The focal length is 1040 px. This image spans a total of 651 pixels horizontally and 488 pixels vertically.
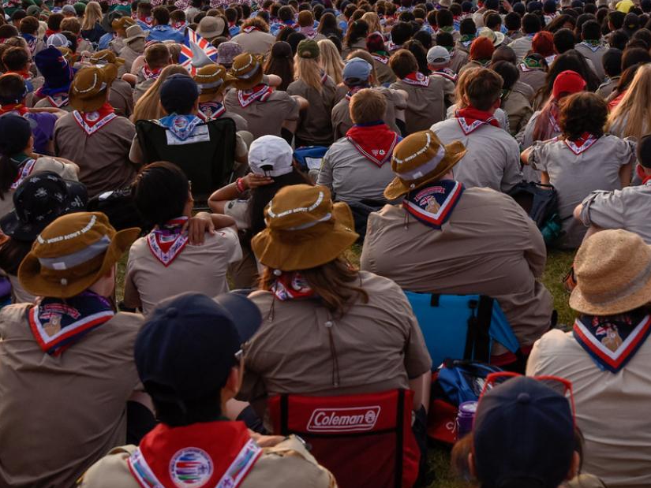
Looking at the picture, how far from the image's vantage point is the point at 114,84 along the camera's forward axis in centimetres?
830

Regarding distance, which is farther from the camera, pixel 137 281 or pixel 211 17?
pixel 211 17

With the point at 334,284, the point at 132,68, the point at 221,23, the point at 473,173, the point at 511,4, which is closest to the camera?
the point at 334,284

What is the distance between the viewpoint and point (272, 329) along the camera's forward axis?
374cm

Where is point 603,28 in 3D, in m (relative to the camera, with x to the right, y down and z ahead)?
(2.99, -2.32, 10.83)

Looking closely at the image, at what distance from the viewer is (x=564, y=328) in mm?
5521

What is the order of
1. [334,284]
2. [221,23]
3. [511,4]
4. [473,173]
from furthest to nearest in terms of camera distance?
[511,4], [221,23], [473,173], [334,284]

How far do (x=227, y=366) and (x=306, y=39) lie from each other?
6601 mm

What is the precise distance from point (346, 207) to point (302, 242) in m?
0.20

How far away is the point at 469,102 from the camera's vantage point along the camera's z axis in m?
6.02

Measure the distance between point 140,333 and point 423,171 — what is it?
2.08m

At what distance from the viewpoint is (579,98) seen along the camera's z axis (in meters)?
5.75

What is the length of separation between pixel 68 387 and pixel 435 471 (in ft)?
5.01

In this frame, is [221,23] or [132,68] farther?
[221,23]

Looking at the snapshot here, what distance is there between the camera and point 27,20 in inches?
440

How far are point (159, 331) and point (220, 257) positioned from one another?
198 centimetres

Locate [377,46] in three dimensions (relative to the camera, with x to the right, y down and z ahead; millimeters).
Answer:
(493, -1884, 9802)

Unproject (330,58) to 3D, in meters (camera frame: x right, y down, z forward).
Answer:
(0.04, -1.53, 8.54)

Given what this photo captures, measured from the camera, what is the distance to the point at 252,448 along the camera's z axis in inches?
103

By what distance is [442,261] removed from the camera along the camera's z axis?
456 cm

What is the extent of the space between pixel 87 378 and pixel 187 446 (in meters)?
1.03

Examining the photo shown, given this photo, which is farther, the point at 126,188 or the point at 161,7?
the point at 161,7

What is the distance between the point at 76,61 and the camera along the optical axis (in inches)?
383
